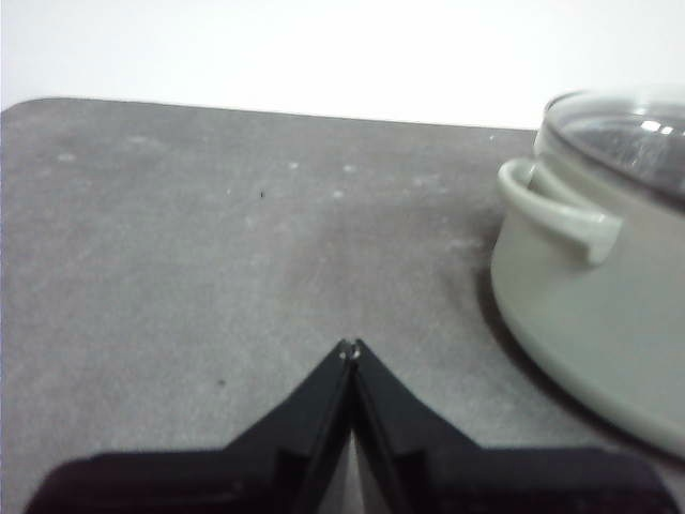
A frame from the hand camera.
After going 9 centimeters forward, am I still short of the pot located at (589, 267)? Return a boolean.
True
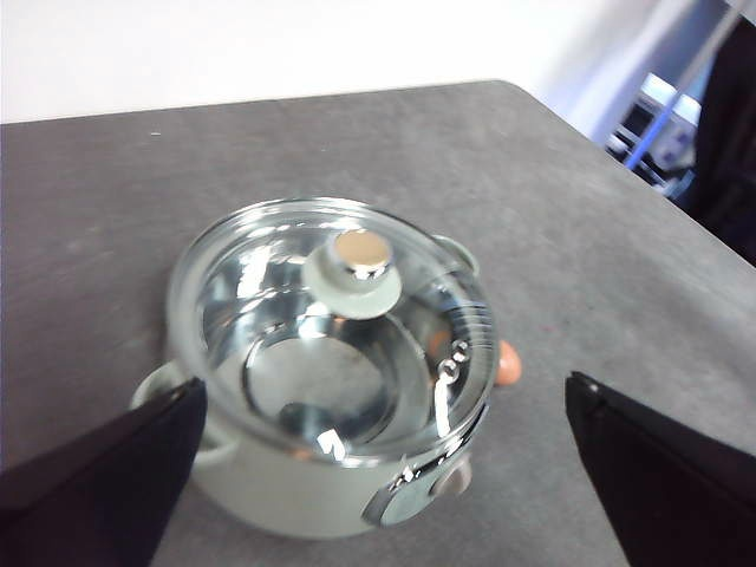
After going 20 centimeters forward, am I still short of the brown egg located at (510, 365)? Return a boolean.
True
